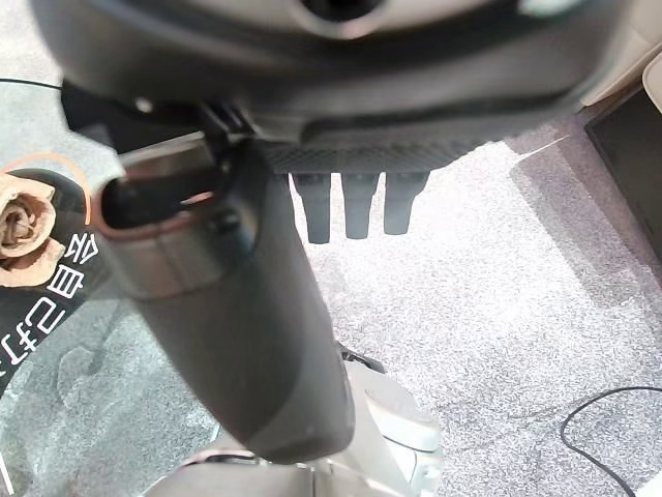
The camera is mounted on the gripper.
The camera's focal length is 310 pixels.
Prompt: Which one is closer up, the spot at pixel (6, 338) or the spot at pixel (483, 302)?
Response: The spot at pixel (6, 338), I think.

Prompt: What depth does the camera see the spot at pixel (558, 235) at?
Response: The spot at pixel (558, 235) sits about 57.0 centimetres away.

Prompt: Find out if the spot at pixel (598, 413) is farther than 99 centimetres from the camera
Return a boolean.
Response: False

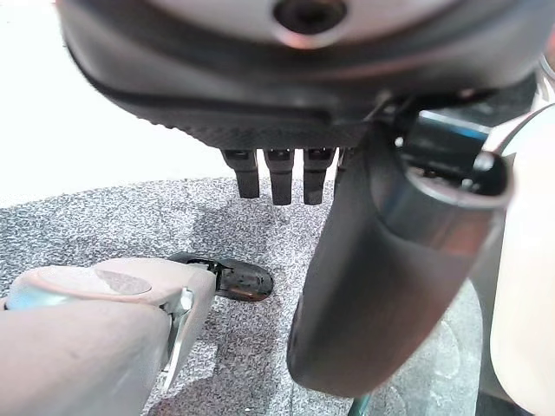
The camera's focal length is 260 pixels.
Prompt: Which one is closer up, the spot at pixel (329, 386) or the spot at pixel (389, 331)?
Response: The spot at pixel (389, 331), I think.

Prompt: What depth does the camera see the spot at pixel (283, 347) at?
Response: The spot at pixel (283, 347) sits about 47.5 centimetres away.

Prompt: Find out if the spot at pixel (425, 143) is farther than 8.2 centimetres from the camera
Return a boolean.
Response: False

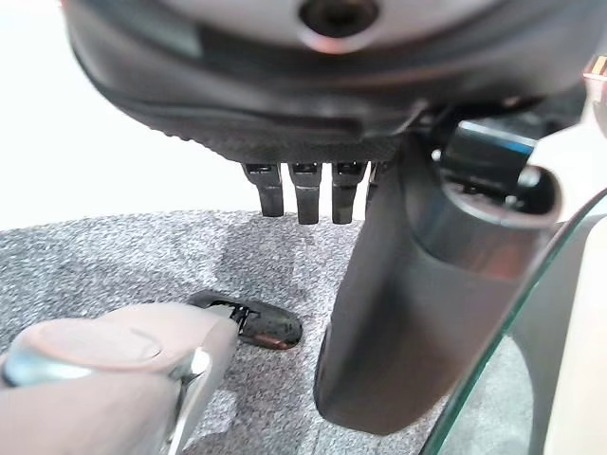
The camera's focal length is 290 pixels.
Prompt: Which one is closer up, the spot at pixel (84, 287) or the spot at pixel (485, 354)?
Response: The spot at pixel (485, 354), I think.

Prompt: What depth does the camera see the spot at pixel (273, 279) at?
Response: The spot at pixel (273, 279) sits about 48.2 centimetres away.

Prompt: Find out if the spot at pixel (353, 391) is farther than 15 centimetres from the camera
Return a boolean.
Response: False

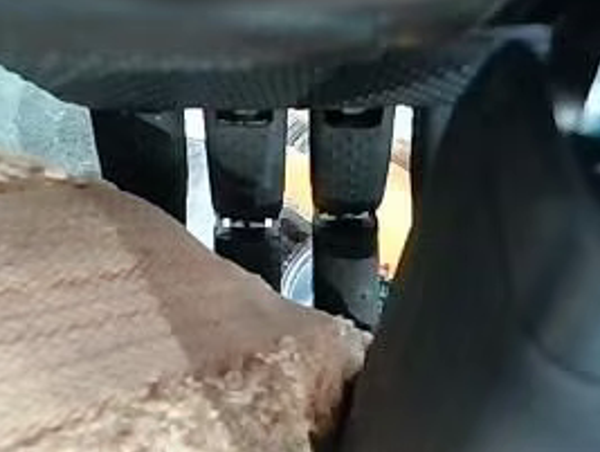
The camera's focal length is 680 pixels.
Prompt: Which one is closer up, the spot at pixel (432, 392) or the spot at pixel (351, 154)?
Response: The spot at pixel (432, 392), I think.

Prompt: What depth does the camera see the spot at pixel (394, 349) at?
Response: The spot at pixel (394, 349) sits about 6.8 centimetres away.

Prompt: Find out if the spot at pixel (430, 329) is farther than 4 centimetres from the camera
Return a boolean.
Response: True

